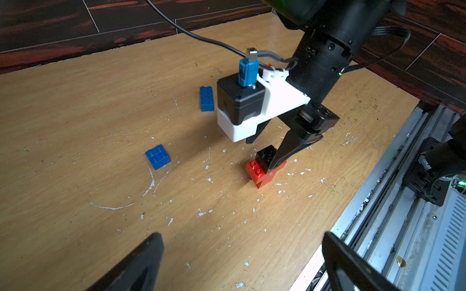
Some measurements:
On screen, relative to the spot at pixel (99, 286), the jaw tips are higher.
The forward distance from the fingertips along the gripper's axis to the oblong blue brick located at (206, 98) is 33.4 centimeters.
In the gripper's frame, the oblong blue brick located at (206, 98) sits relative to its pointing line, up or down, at 0.8 centimeters up.
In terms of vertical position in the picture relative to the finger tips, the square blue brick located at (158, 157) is further up.
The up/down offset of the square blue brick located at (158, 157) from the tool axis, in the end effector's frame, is 6.2 centimeters down.
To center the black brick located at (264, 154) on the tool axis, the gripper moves 4.2 centimeters right and 3.5 centimeters down.
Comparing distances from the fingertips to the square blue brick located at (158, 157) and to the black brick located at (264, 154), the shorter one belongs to the black brick.
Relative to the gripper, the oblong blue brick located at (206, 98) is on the left.
